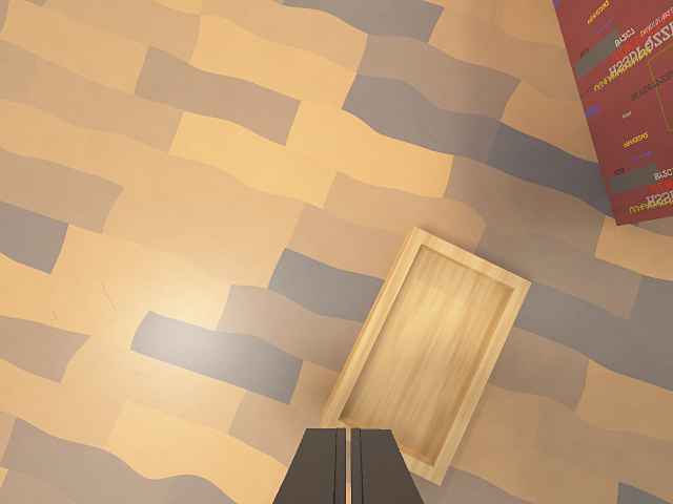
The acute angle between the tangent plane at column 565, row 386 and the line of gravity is 90 deg.
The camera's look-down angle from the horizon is 86 deg.
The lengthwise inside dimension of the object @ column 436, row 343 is 74 mm.
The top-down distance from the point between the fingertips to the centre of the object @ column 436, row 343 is 34 mm.
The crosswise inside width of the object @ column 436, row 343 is 40 mm.
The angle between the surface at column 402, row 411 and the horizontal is 0 deg.
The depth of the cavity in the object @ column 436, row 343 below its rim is 8 mm.
